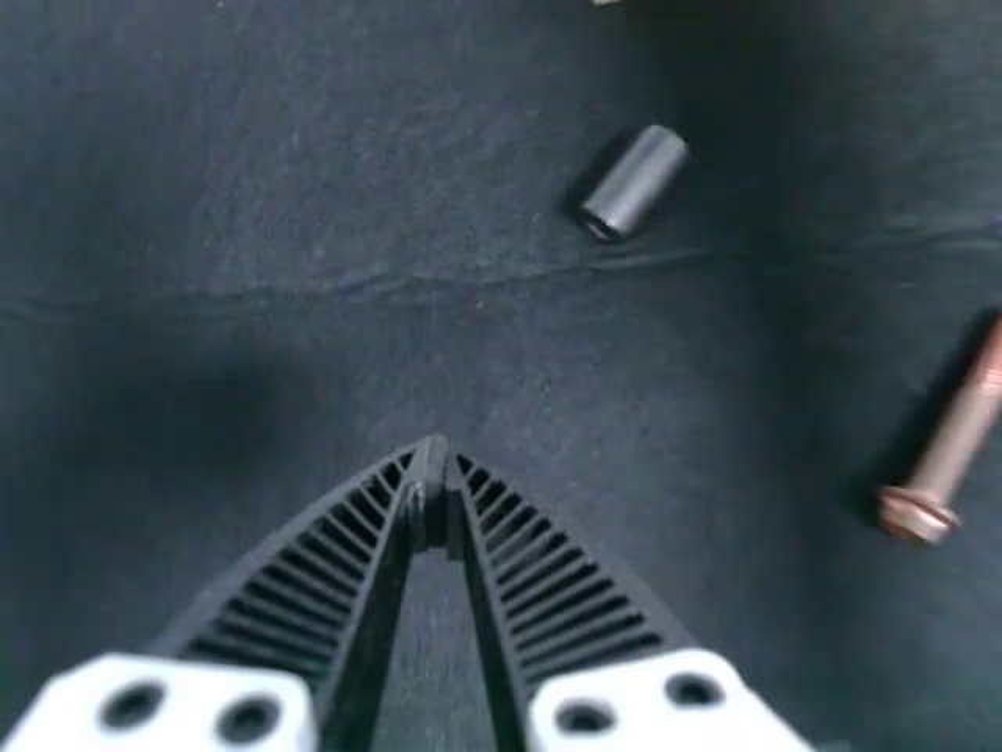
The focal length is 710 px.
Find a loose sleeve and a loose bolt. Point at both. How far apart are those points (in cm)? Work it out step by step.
Loose sleeve: at (636, 185), depth: about 21.4 cm
Loose bolt: at (946, 456), depth: about 19.9 cm
Gap in the image plane: about 11.5 cm
Depth gap = 21.4 - 19.9 = 1.5 cm
Straight-line distance = sqrt(gap in the image plane^2 + depth gap^2) = sqrt(11.5^2 + 1.5^2) = 11.6 cm
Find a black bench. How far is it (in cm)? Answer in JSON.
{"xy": [188, 235], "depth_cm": 22.9}
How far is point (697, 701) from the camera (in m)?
0.08
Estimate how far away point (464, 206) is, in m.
0.22
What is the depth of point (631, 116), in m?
0.23
